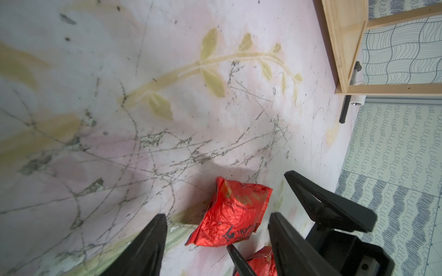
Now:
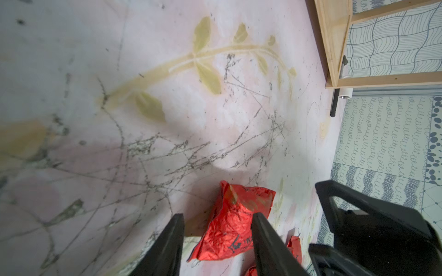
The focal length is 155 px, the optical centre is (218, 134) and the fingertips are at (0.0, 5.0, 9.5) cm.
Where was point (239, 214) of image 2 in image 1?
[232, 207]
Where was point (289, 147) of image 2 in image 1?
[291, 151]
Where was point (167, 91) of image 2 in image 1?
[176, 93]
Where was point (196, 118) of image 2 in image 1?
[200, 118]
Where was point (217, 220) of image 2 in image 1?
[213, 211]
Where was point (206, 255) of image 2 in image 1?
[203, 241]
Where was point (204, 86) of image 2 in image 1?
[208, 90]
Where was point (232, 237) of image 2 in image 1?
[226, 227]
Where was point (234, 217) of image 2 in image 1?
[228, 210]
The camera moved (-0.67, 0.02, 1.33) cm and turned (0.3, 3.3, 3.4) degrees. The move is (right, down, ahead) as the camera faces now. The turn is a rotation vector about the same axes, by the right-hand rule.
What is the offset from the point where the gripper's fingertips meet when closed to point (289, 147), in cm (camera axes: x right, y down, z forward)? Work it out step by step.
Same point in image 1: (291, 151)
Lens distortion: small
Without the rotation = (291, 151) rotated by (-0.3, -3.3, -3.4) degrees = (281, 147)
Shift in x = 281 − 289 = -8 px, too small to triangulate
Estimated depth ≈ 25.6 cm
Right of the camera = (x − centre x) × depth ÷ focal length = (289 − 218) × 25.6 ÷ 155 = 11.7 cm
Down from the camera = (y − centre y) × depth ÷ focal length = (147 − 134) × 25.6 ÷ 155 = 2.1 cm
From the fingertips = (right, down, depth) − fingertips = (11.7, 2.1, 25.6) − (0.0, 5.0, 9.5) = (11.7, -2.9, 16.1) cm
Is that point where the fingertips would close? no
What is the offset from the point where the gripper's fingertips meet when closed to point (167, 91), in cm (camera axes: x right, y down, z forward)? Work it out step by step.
Same point in image 1: (176, 93)
Lens distortion: small
Without the rotation = (176, 93) rotated by (-0.3, -3.3, -3.4) degrees = (164, 96)
Shift in y = 96 − 91 = 5 px, too small to triangulate
Estimated depth ≈ 9.3 cm
Right of the camera ≈ -3.0 cm
Down from the camera ≈ -2.4 cm
From the fingertips = (right, down, depth) − fingertips = (-3.0, -2.4, 9.3) − (0.0, 5.0, 9.5) = (-3.0, -7.4, -0.2) cm
Is that point where the fingertips would close? no
